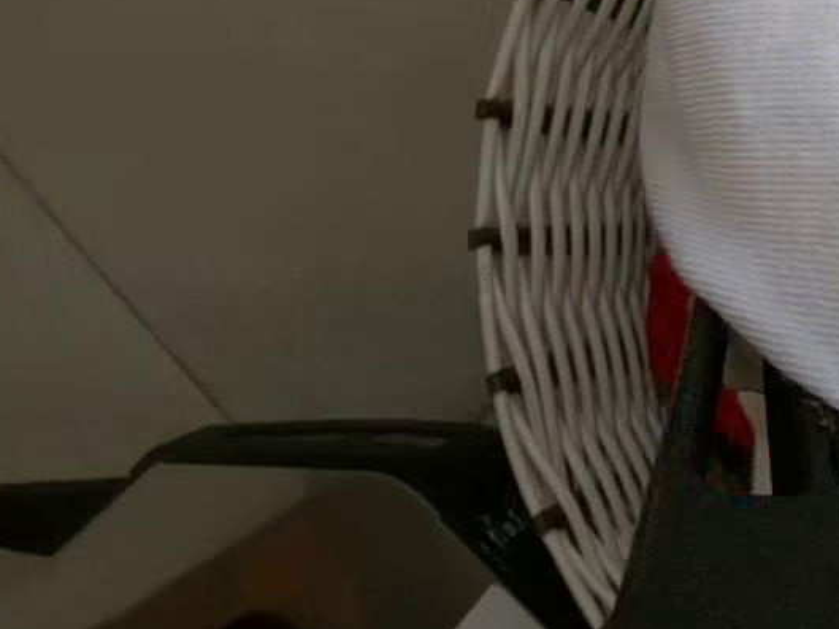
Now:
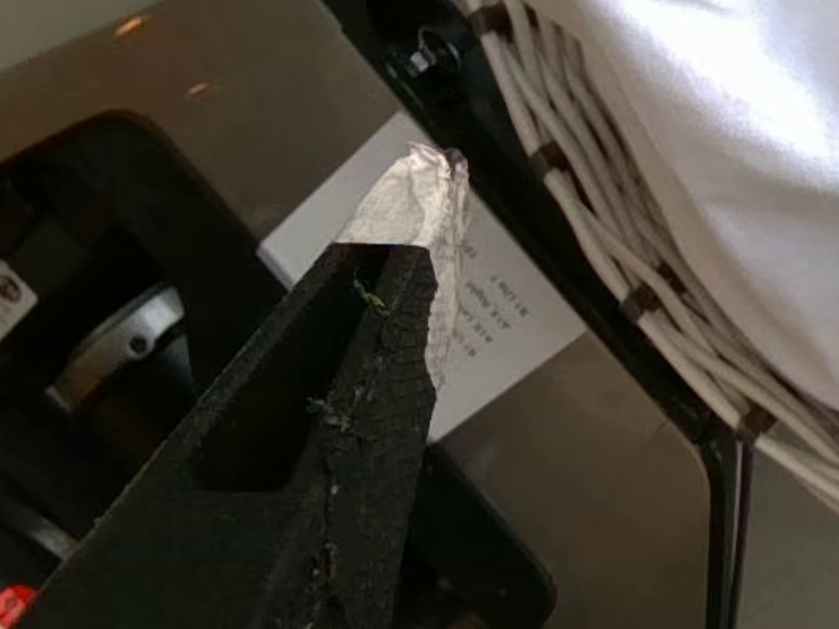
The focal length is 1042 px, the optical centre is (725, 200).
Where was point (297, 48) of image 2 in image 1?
[403, 537]
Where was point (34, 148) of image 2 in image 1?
out of view
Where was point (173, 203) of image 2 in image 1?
out of view
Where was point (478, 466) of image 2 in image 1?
out of view
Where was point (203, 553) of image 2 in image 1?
on the gripper
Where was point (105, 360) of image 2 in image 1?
out of view
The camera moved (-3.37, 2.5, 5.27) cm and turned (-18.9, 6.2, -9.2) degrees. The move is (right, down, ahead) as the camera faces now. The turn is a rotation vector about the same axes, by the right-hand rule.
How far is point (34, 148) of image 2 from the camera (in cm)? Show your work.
Same point in image 1: out of view, so can't triangulate
Depth by eye ≈ 40.8 cm
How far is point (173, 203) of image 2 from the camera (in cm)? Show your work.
Same point in image 1: out of view, so can't triangulate
Depth by eye ≈ 40.5 cm
